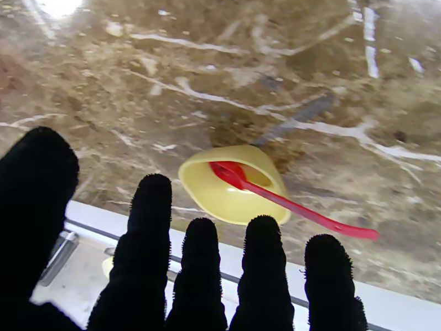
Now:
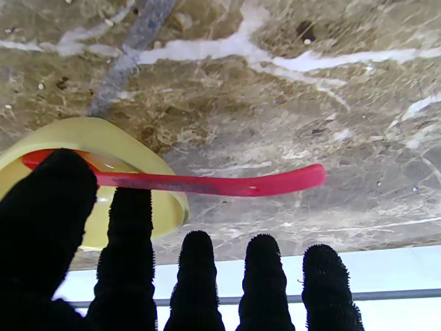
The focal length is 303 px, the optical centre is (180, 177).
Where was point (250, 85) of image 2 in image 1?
[356, 154]
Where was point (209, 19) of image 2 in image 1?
[343, 117]
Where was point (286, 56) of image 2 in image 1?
[384, 145]
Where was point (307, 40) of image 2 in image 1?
[400, 141]
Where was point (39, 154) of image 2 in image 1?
[229, 160]
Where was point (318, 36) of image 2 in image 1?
[408, 141]
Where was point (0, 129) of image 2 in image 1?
[200, 136]
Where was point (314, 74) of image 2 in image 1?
[400, 159]
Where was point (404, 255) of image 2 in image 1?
out of view
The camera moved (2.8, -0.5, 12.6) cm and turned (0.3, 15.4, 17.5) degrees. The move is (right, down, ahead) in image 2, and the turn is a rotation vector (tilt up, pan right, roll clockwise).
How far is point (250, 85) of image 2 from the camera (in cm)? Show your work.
In image 1: (356, 154)
Lens distortion: small
Corrected for the turn = (356, 154) rotated by (-0.3, -15.4, -17.5) degrees = (248, 123)
Parallax in y = 123 - 85 = 38 px
Pixels from centre = 123 - 177 = -54 px
Depth = (focal length × move down - pixels from centre × move ahead) / parallax = (303 × (-0.5) - (-54) × 12.6) / 38 = (-151.5 - (-680.4)) / 38 = 528.9 / 38 = 13.9 cm
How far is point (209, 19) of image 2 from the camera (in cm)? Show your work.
In image 1: (343, 117)
Lens distortion: small
Corrected for the turn = (343, 117) rotated by (-0.3, -15.4, -17.5) degrees = (228, 93)
Parallax in y = 93 - 19 = 74 px
Pixels from centre = 93 - 177 = -84 px
Depth = (focal length × move down - pixels from centre × move ahead) / parallax = (303 × (-0.5) - (-84) × 12.6) / 74 = (-151.5 - (-1058.4)) / 74 = 906.9 / 74 = 12.3 cm
